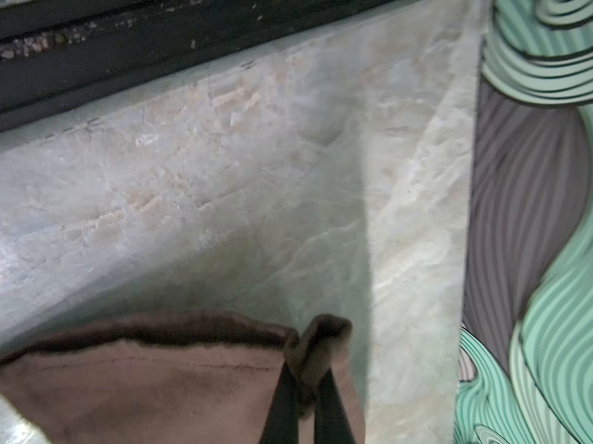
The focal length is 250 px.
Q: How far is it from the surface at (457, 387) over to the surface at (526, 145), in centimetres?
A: About 41.4 cm.
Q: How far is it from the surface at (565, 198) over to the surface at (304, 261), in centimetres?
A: About 23.0 cm.
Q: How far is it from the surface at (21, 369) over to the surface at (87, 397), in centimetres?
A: About 3.6 cm.
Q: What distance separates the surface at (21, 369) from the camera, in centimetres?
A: About 13.4 cm.
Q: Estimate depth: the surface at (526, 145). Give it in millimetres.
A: About 218 mm.
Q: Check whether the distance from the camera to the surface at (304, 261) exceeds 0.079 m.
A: Yes.
